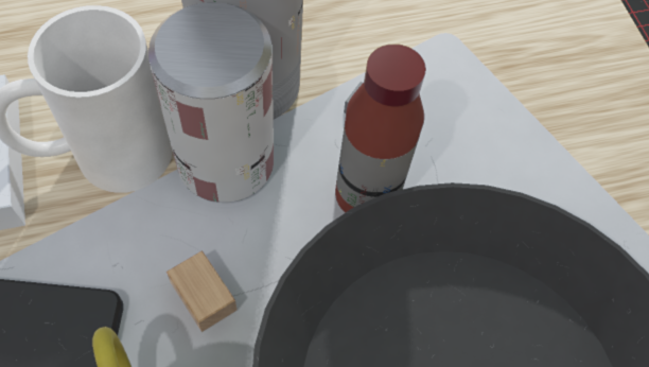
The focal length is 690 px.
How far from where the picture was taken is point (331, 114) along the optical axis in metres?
0.49

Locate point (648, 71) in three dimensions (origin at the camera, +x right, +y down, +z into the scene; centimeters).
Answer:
(24.1, -8.3, 52.9)

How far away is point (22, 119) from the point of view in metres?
0.48

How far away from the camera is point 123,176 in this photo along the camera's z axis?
1.432 feet

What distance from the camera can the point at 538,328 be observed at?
0.42 metres

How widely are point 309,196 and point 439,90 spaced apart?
13.1 cm

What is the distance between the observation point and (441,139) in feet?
1.60

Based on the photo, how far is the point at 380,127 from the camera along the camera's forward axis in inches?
14.42

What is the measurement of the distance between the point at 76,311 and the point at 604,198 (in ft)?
1.15

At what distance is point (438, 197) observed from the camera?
0.42 metres

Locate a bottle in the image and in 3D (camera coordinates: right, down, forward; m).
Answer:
[381, 126], at (0.030, -0.030, 0.366)

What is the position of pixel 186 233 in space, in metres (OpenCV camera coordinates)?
(-0.090, 0.033, 0.441)

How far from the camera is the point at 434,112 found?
499mm

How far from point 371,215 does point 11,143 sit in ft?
0.74

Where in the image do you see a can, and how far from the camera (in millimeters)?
(216, 98), 352 millimeters

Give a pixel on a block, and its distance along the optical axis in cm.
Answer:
[202, 291], 40.2 cm
